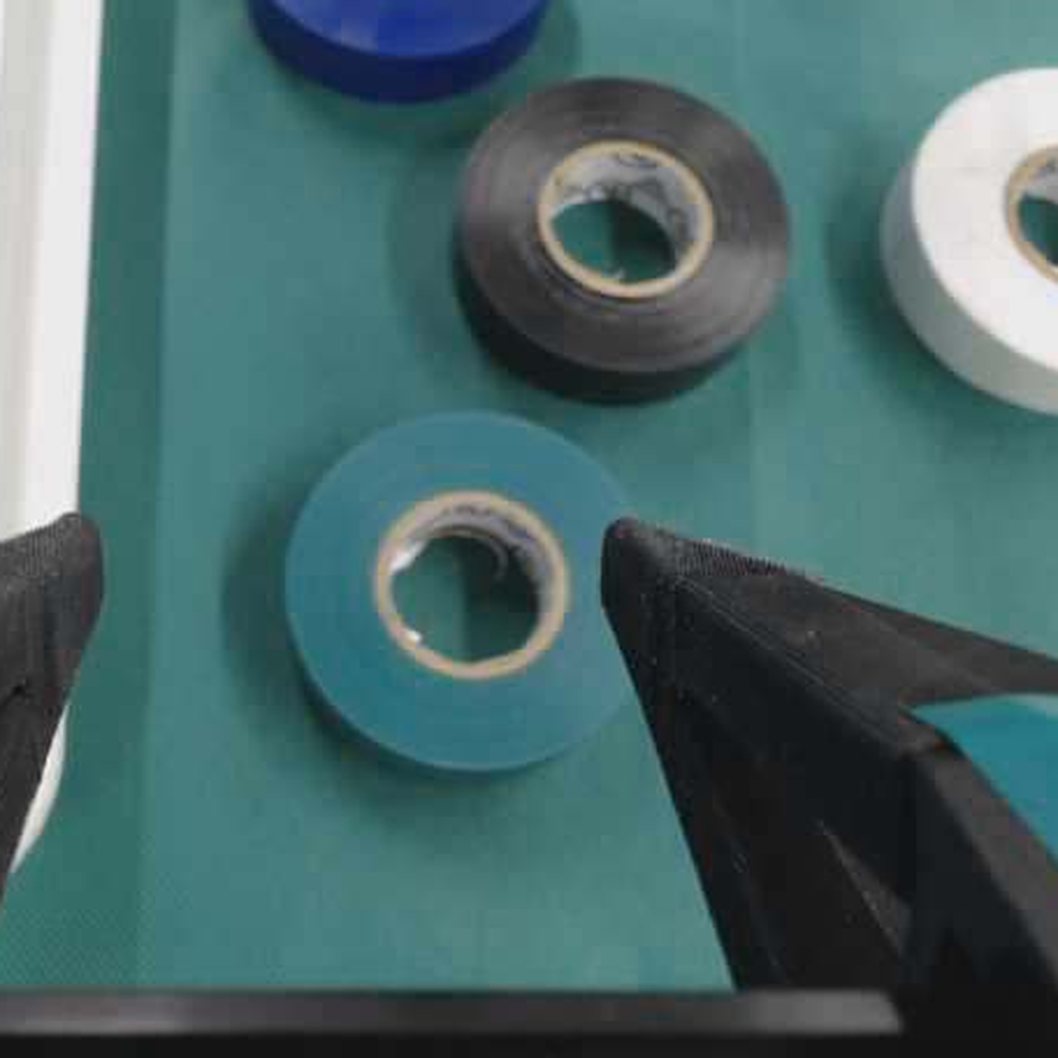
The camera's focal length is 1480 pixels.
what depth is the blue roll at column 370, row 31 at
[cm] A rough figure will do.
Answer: About 32 cm
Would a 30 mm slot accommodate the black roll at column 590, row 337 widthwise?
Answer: No
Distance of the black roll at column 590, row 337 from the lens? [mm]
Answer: About 302 mm
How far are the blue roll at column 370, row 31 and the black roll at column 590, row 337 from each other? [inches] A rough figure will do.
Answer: About 3 in
